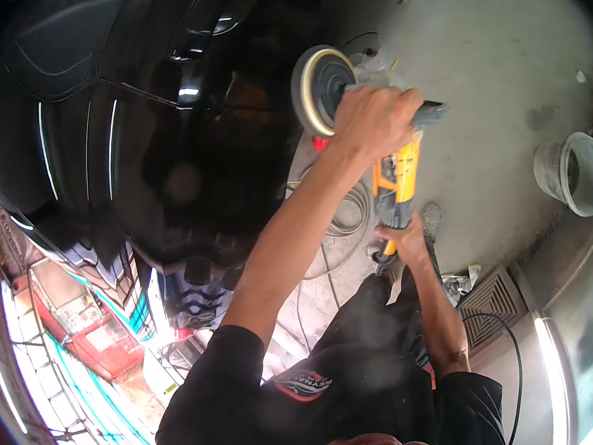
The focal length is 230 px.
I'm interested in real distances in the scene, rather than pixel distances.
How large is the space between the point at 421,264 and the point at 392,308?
0.890 feet

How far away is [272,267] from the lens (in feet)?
0.93

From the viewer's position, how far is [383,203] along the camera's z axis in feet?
1.28

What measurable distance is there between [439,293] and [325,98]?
418 mm

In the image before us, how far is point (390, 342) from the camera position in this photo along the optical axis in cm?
46.7

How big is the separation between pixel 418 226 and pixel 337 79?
1.067 feet

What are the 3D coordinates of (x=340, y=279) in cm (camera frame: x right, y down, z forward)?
(29.8, 39.1, 151.1)

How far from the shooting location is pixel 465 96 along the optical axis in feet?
2.46

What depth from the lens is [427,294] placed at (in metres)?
0.37

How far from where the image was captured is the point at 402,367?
0.44m

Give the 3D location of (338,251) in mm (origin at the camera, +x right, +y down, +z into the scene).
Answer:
(262, 186, 1426)

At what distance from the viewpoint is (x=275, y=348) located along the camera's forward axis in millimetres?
2436

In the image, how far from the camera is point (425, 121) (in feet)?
0.74

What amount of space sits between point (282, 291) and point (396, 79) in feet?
1.17

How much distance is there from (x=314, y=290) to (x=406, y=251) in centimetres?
133.3

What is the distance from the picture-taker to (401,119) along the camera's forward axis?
211mm

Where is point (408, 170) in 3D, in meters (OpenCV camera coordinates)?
(0.184, -0.088, 0.341)
